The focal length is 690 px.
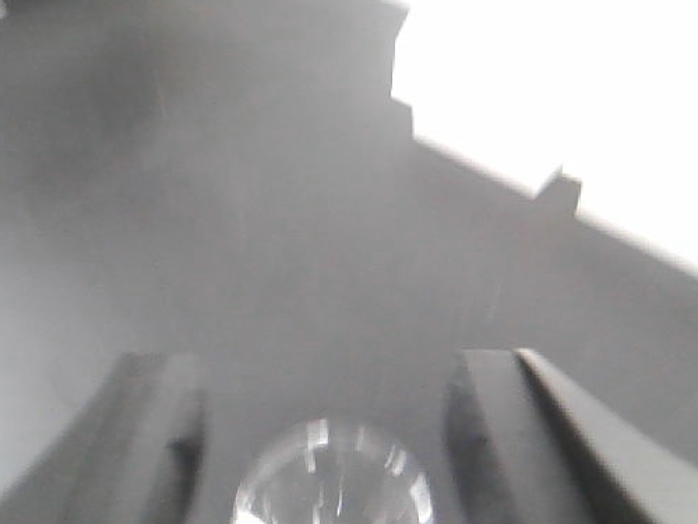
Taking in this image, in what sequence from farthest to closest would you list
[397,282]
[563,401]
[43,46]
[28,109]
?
[43,46] > [28,109] > [397,282] > [563,401]

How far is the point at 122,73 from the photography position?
2.487 ft

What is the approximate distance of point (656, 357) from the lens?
49.6cm

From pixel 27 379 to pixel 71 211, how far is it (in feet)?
0.576

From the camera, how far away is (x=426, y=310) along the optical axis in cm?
51.8

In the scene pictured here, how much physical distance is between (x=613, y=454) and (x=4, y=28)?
92.5cm

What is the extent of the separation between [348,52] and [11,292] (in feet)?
1.538

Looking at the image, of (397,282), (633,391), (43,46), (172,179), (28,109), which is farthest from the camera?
(43,46)

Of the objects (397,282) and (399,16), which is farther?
(399,16)

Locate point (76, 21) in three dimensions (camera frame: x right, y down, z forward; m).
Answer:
(-0.344, -0.303, 0.848)

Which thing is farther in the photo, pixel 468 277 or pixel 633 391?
pixel 468 277

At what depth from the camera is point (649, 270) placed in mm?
543

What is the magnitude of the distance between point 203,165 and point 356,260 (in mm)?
189

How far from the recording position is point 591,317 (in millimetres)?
519

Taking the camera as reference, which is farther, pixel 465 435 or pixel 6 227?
pixel 6 227

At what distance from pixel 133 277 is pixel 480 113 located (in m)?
0.342

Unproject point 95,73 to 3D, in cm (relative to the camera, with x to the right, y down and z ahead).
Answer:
(-28.4, -21.1, 75.6)

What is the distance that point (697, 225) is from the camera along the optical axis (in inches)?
19.17

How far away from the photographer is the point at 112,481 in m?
0.083

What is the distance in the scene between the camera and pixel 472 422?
10.1 centimetres

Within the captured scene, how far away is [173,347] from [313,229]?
0.158m

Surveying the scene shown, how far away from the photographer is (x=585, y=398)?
9.8 cm

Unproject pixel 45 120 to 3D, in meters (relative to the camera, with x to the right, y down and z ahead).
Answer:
(-0.307, -0.143, 0.684)
